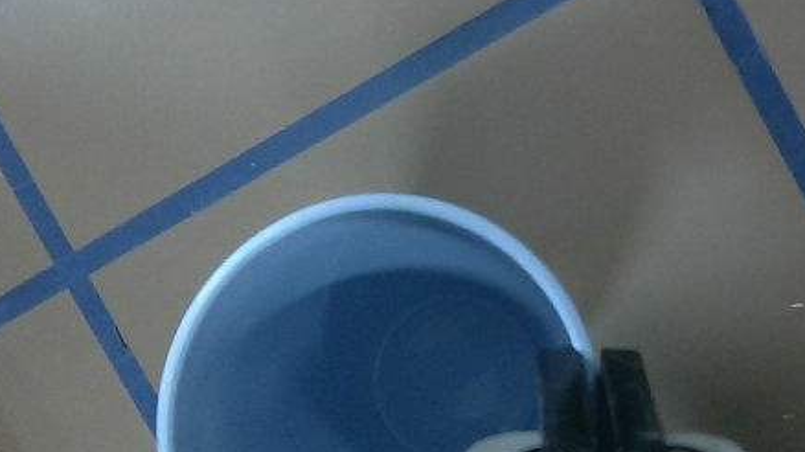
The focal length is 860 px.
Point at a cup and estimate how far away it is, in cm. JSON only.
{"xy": [366, 337], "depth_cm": 23.4}
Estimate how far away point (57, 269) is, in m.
0.304
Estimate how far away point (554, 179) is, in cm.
27.3
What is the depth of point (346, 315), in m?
0.223
